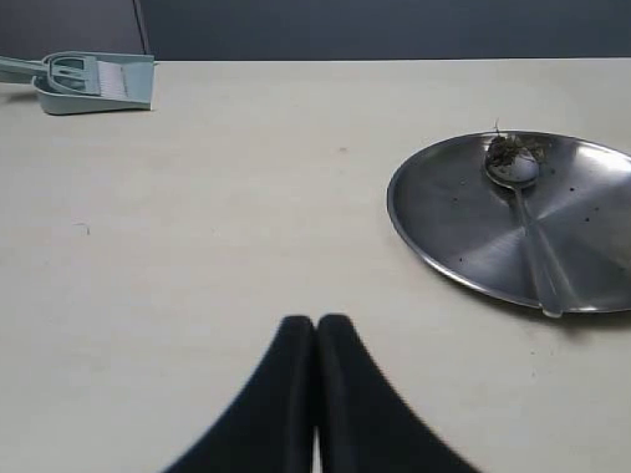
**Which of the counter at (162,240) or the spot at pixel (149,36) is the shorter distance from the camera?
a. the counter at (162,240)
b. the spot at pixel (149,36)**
a.

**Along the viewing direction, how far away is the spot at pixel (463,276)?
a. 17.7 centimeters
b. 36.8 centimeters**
b.

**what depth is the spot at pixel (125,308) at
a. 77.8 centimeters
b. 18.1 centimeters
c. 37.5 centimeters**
c.

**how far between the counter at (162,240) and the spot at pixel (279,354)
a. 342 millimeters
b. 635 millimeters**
a.

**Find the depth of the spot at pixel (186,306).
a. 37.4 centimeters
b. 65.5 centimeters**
a.

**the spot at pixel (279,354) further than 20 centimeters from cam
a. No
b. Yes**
a.

